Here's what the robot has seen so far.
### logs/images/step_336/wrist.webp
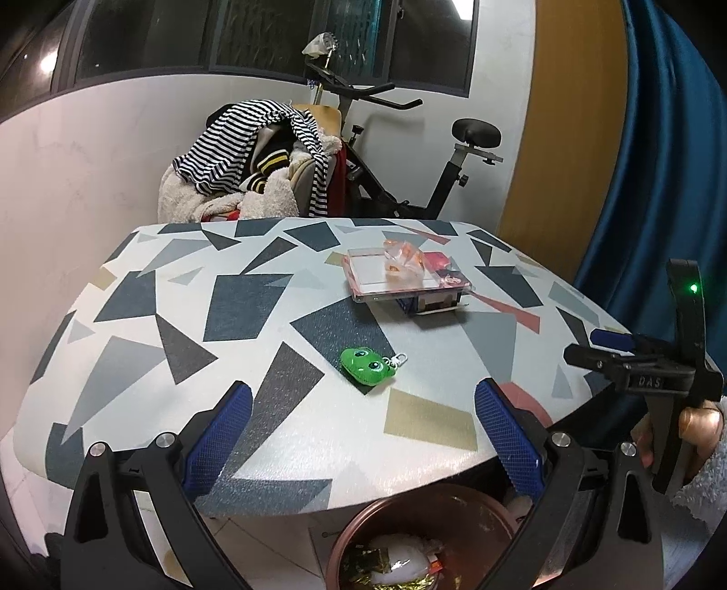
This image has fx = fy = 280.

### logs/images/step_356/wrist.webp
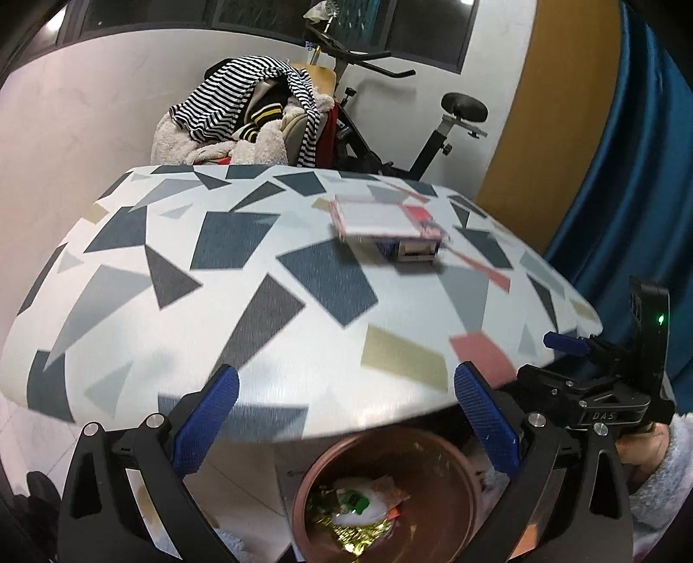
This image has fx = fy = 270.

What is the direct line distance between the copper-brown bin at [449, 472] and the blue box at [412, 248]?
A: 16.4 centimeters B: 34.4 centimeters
B
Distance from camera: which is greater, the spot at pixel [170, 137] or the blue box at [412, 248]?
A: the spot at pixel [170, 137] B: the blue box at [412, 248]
A
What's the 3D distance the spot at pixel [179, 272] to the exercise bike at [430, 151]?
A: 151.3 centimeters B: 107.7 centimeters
B
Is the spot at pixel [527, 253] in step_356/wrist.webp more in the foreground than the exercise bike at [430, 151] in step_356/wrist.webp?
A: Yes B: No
A
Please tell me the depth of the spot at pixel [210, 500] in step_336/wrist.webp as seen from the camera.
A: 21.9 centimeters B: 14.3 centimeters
B
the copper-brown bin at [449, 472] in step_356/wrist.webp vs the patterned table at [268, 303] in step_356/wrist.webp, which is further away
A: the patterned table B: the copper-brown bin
B
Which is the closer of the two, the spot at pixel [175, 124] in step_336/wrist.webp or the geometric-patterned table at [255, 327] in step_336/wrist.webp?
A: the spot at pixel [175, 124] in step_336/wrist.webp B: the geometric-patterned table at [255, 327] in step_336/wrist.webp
B
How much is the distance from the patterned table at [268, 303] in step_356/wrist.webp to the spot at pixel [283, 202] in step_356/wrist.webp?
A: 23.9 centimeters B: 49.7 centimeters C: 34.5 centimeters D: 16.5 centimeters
A
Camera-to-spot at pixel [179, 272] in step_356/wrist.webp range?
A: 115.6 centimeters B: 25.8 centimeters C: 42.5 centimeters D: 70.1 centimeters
B
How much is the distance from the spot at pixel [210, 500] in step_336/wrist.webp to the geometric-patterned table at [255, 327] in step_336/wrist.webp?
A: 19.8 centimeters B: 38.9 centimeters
A
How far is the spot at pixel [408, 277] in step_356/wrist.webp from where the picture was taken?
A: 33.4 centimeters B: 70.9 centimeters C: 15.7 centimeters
A
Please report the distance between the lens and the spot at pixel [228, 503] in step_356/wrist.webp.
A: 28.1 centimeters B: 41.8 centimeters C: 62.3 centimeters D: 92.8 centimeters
B
